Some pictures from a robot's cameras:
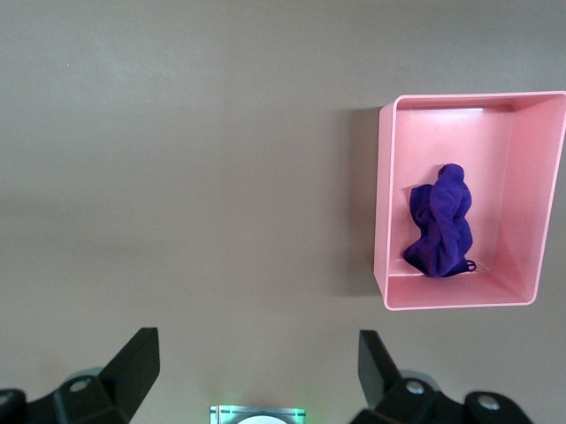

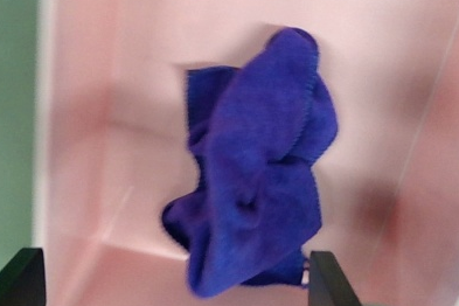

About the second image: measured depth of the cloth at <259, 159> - 11.1 inches
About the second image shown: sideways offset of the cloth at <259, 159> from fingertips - right by 1.6 inches
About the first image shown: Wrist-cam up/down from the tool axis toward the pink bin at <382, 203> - up
